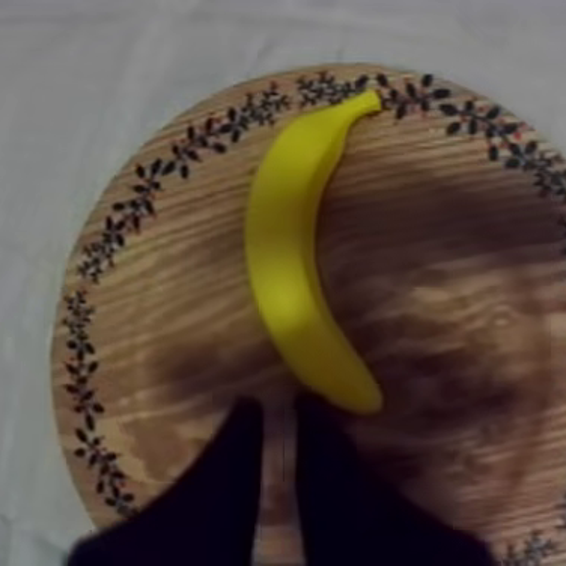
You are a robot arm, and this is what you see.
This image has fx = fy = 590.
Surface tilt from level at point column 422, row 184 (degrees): 5
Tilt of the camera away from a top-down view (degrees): 16
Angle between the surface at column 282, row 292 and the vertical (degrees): 80
